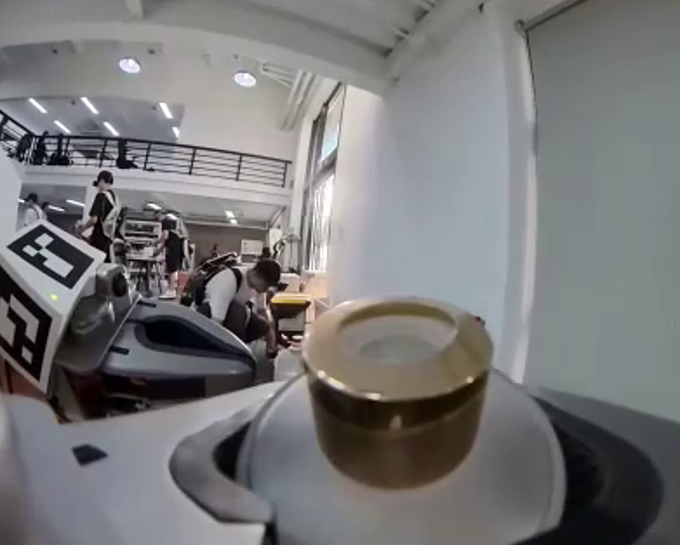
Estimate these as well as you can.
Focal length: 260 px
Prompt: What's the depth to the spot at pixel (458,230), in feet? Number only.
Response: 4.0

Prompt: When you look at this photo, can you tell me which of the two, the spot at pixel (301,251) or the spot at pixel (381,67), is positioned farther away from the camera that took it?
Response: spot at pixel (301,251)

Prompt: Which is nearer to us in this shot, the spot at pixel (338,53) or the spot at pixel (503,206)?
Response: spot at pixel (503,206)

Prompt: Which one is deeper in the image, the spot at pixel (334,237) or the spot at pixel (527,232)?
Response: spot at pixel (334,237)

Prompt: For the log: distance between the spot at pixel (334,237) and the spot at pixel (503,206), in feet? Number only.
Response: 8.1

Prompt: The spot at pixel (338,53) to the spot at pixel (381,67), how far, in feet? Number only.
Response: 1.3

